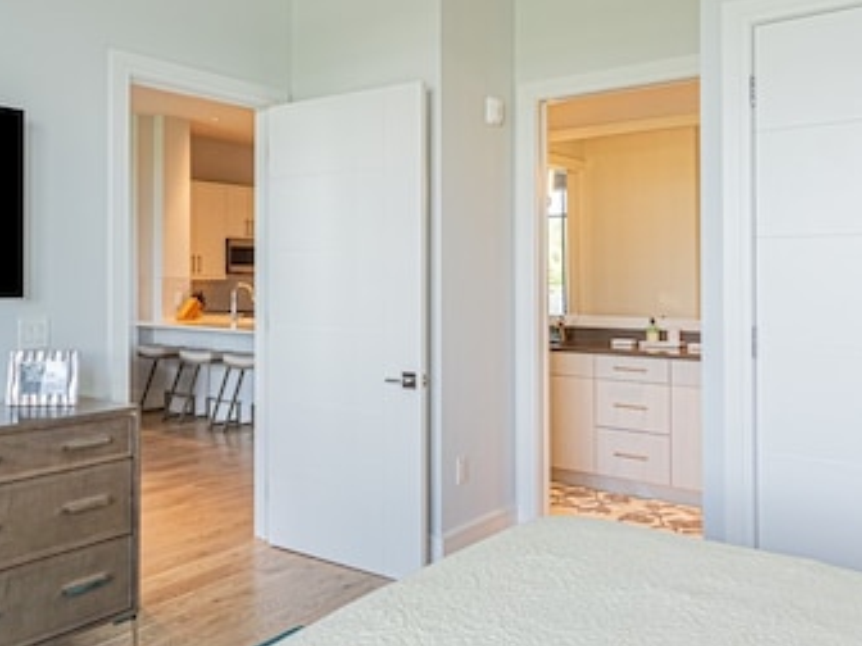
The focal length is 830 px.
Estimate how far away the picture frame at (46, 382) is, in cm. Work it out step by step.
Edge pixels: (6, 378), (79, 378)
Physical span ≈ 25.3 cm
Span in pixels = 79 − 6 = 73 px
Depth = focal length × physical span ÷ span in pixels = 830 × 25.3 ÷ 73 = 287.7 cm
